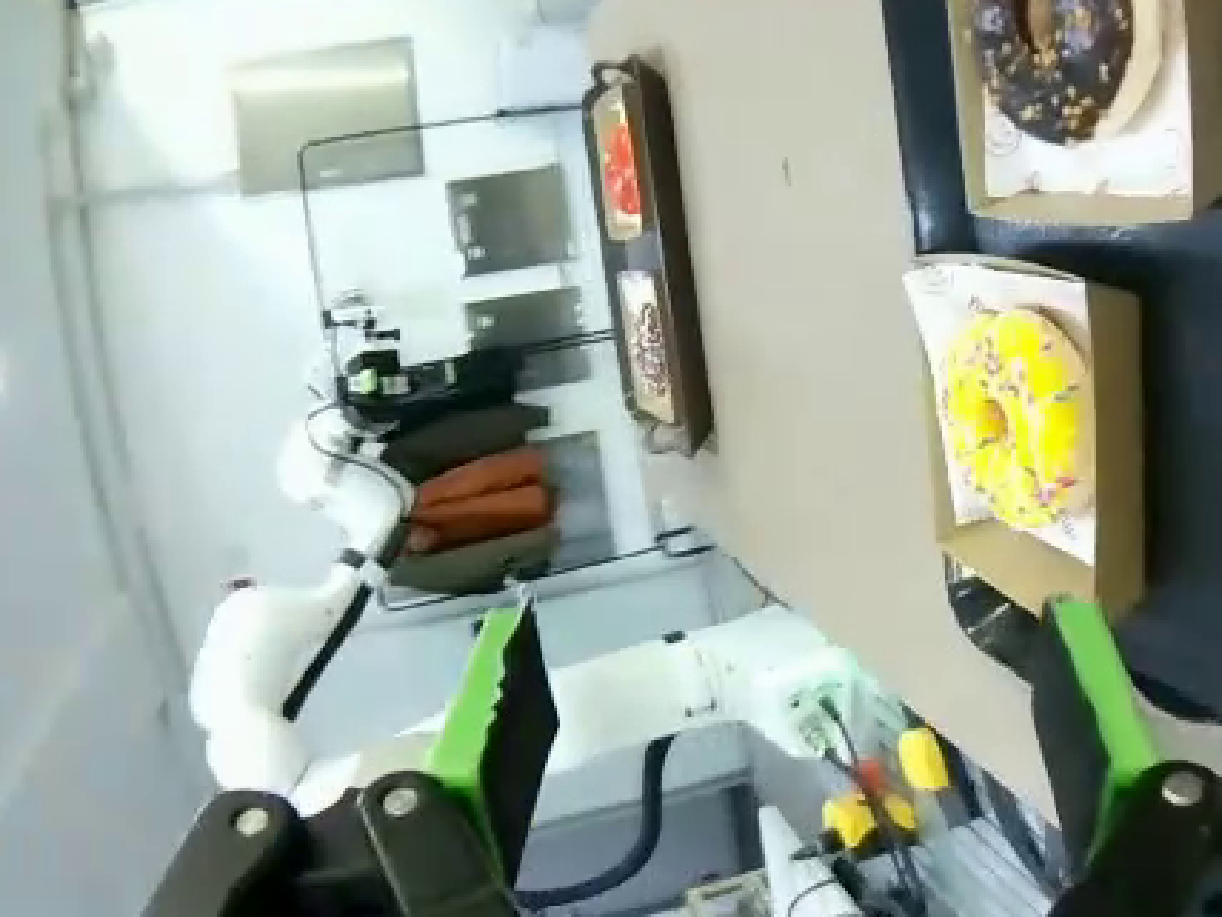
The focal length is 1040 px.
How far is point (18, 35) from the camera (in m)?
3.170
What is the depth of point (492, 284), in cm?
433.9
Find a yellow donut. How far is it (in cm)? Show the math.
Location: (1009, 364)
Opposite edges: (1010, 524), (1015, 309)
Size in the image = sqrt((1015 - 1010)**2 + (524 - 309)**2) = 215 px
Actual size ~ 9.1 cm
Distance from the camera = focal length * actual size / size in the image = 1040 * 9.1 / 215 = 44.0 cm
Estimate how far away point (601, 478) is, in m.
4.543
